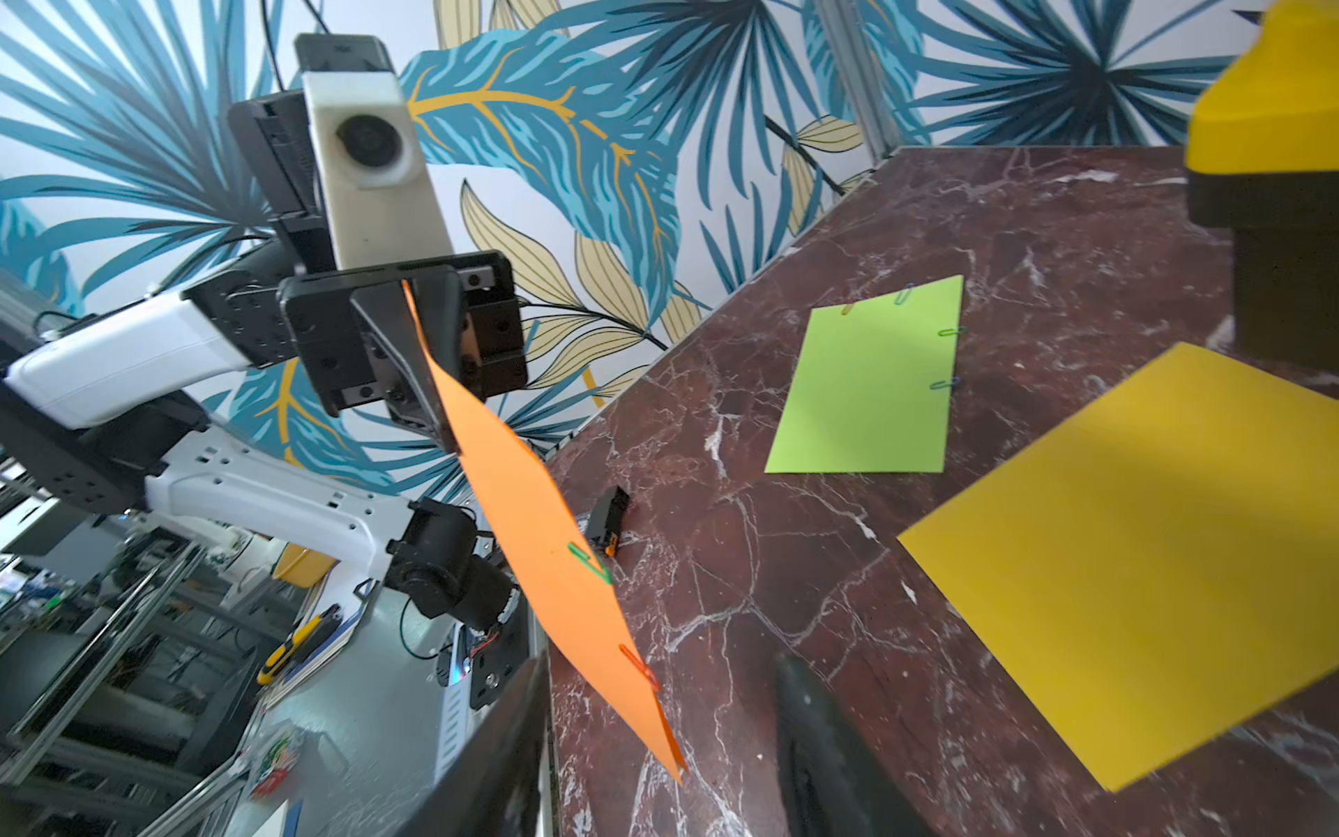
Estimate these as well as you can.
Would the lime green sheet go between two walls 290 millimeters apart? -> Yes
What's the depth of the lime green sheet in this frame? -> 433 millimeters
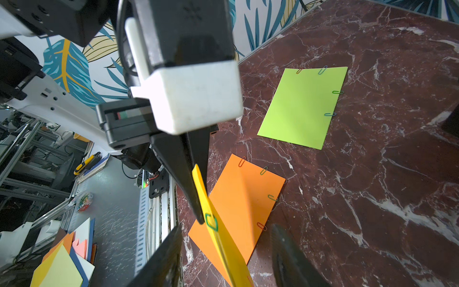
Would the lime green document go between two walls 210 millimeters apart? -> Yes
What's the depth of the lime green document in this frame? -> 390 millimeters
